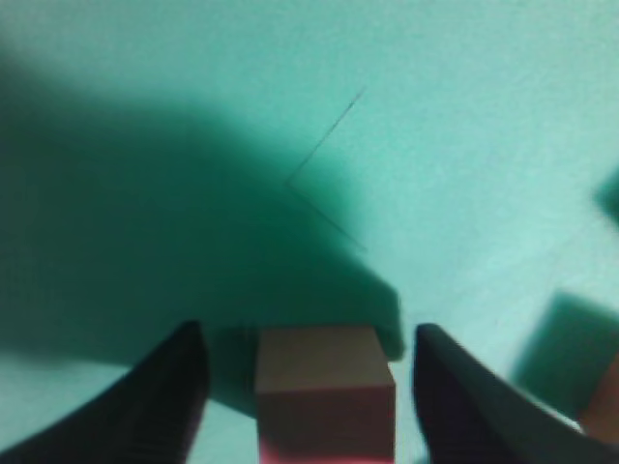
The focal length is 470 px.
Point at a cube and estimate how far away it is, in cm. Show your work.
Pixel: (325, 386)
Endpoints: (256, 395), (394, 395)
Span in pixels = 394 - 256 = 138 px
True span ≈ 2.8 cm
Distance from the camera = focal length · true span / span in pixels = 470 · 2.8 / 138 = 9.5 cm
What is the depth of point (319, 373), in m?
0.104
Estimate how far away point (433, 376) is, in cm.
10.4
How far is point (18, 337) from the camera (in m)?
0.129
